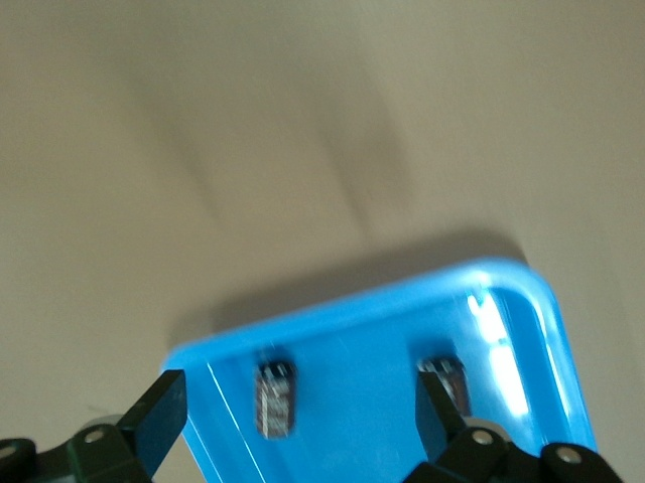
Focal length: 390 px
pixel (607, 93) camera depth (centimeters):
20.9
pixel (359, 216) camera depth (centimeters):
25.0
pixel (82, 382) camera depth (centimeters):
32.8
